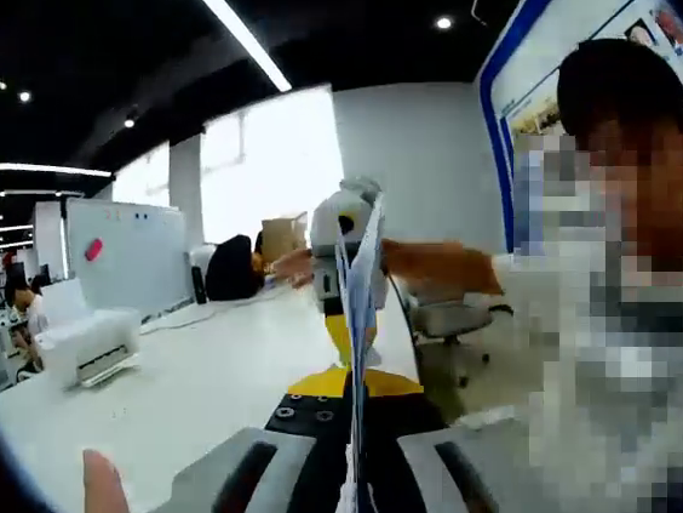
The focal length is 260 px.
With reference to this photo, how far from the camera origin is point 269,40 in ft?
5.506

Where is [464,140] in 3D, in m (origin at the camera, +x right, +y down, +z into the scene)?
(1.262, -1.196, 2.221)

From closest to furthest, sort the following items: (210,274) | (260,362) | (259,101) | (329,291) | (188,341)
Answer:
(329,291)
(260,362)
(188,341)
(210,274)
(259,101)

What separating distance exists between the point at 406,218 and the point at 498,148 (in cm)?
118.3

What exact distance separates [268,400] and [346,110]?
8.987 feet

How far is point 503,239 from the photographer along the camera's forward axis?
2.221 m

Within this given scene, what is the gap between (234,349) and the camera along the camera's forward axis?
68.0 centimetres

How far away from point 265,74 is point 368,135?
1374 millimetres

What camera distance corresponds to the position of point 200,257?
202.4 centimetres

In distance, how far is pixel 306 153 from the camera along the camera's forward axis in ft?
8.503

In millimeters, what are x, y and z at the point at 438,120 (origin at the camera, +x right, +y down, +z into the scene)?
(1009, -1412, 2256)

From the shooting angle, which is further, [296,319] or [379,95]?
[379,95]

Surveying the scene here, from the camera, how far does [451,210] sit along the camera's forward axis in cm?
231.3

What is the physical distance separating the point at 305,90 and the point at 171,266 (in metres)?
2.415

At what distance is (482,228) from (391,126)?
138.9 cm

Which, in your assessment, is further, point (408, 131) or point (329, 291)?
point (408, 131)

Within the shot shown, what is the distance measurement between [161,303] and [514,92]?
2920 millimetres

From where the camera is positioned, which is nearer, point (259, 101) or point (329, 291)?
point (329, 291)

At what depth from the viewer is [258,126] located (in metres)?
2.666

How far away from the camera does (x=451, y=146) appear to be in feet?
7.402

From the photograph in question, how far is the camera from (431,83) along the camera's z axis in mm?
2229

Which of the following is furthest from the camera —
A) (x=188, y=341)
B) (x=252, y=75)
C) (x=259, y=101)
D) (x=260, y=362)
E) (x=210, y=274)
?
(x=259, y=101)

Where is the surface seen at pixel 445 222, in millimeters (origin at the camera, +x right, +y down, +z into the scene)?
(1007, -328, 2334)
